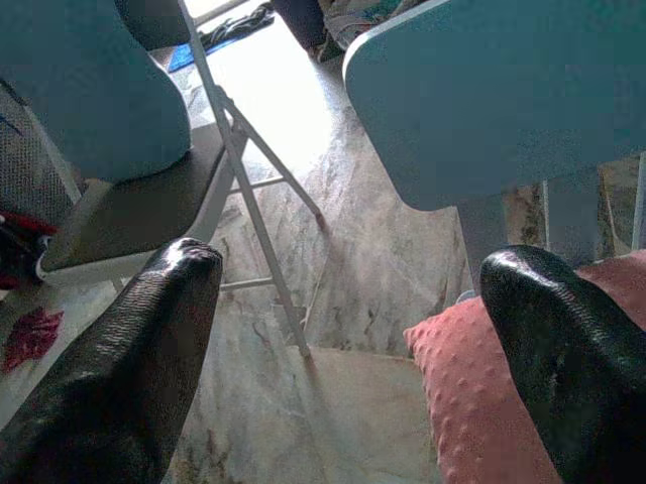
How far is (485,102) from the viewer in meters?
0.352

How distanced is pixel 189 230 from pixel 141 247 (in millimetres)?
95

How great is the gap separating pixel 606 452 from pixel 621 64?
0.375 meters

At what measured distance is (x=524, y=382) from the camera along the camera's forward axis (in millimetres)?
85

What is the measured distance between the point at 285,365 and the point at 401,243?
404 millimetres

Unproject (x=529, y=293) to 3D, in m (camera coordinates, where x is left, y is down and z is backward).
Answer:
(-0.040, 0.010, -0.080)

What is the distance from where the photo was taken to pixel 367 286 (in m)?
0.989

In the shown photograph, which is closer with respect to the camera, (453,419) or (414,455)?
(453,419)

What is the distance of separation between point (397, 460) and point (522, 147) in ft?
2.063

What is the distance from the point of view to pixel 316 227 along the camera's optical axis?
3.810ft

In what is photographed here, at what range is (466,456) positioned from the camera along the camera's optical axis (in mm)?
386

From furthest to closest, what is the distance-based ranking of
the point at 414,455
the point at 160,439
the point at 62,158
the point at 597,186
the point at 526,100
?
the point at 62,158
the point at 414,455
the point at 597,186
the point at 526,100
the point at 160,439

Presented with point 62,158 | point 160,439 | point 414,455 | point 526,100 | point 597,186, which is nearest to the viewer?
point 160,439

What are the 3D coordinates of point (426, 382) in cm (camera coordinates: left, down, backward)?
(-11.1, 15.2, -45.3)

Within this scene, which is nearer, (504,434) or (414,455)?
(504,434)

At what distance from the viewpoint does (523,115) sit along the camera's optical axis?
0.359 metres

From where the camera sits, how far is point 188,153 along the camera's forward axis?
845mm

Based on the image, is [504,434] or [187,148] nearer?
[504,434]

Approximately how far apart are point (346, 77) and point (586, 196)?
0.917ft

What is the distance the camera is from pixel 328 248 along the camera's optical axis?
1100mm

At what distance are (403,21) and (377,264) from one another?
0.738 m

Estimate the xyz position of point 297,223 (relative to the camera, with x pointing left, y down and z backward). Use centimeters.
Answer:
(8.1, -5.9, -120.0)

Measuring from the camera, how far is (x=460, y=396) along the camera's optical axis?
411mm
